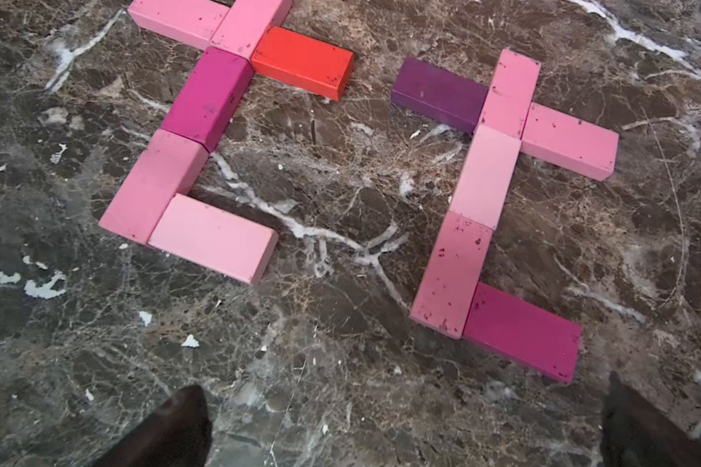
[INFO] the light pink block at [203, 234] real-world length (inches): 2.5
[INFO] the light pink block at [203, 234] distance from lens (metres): 0.214
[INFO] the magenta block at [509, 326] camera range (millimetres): 211
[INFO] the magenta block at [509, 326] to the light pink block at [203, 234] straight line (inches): 6.8
